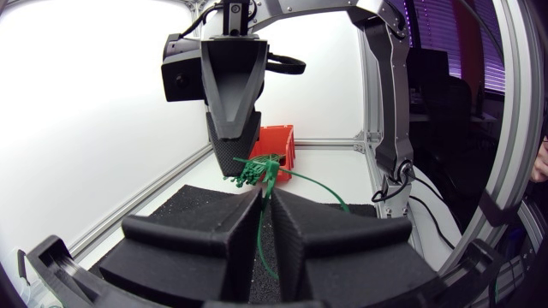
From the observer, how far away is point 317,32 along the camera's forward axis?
0.652 meters

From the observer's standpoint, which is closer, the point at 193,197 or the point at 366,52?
the point at 193,197

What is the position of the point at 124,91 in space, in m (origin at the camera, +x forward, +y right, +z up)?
(0.511, -0.473, 0.162)

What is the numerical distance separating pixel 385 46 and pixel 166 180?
759mm

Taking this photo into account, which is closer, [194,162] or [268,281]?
[268,281]

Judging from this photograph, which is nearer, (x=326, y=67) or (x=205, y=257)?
(x=205, y=257)

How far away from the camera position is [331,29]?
62.8 cm

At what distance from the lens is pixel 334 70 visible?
68.7 cm

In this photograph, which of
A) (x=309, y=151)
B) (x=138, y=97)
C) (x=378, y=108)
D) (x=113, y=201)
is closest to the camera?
(x=113, y=201)

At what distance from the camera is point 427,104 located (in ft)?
2.715

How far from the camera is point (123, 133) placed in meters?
0.517

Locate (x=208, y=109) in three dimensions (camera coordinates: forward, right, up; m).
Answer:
(0.944, -0.290, 0.149)

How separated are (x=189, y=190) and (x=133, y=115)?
32.5 centimetres

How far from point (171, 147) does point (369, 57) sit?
83.8 cm

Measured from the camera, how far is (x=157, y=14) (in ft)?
1.920

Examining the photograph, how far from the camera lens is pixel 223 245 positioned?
0.037m

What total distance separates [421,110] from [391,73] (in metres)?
1.143

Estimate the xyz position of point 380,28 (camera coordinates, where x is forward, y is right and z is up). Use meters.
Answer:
(0.259, 0.203, 0.196)

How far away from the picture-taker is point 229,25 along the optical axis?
126 mm

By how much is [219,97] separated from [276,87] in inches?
28.13

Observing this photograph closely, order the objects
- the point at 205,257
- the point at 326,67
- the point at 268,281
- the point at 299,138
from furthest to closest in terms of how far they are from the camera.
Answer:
the point at 299,138 → the point at 326,67 → the point at 268,281 → the point at 205,257

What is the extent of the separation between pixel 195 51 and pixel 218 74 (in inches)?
2.65

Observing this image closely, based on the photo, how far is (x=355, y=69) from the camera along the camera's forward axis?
0.655 meters
